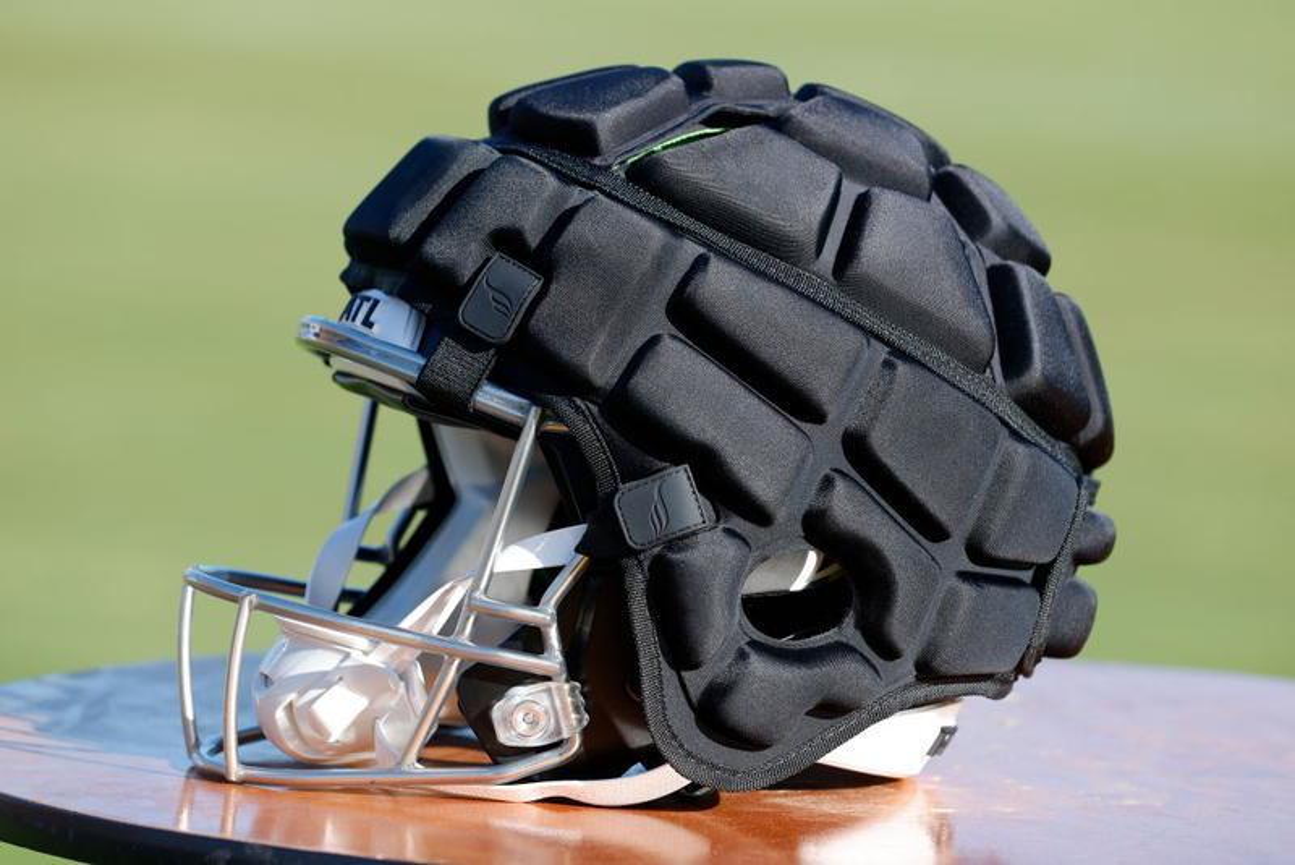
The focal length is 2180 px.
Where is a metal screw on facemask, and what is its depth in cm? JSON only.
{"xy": [538, 715], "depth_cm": 83.1}
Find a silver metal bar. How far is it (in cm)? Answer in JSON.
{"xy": [381, 776], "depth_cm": 81.2}
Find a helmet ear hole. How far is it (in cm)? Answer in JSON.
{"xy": [797, 596], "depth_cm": 88.3}
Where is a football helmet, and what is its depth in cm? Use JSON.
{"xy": [685, 451], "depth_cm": 81.8}
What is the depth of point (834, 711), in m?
0.84
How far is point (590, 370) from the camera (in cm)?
81.7
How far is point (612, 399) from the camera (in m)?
0.82
